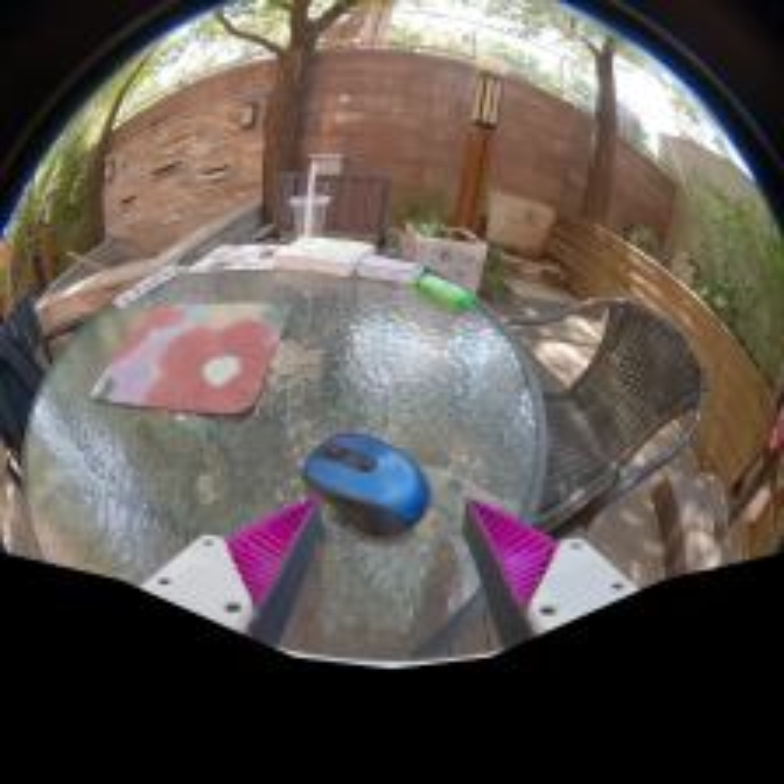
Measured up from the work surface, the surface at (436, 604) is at 0 cm.
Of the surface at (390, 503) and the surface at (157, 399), the surface at (390, 503) is higher.
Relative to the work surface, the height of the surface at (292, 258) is 2 cm.
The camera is 21 cm above the work surface.
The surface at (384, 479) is 3 cm above the work surface.
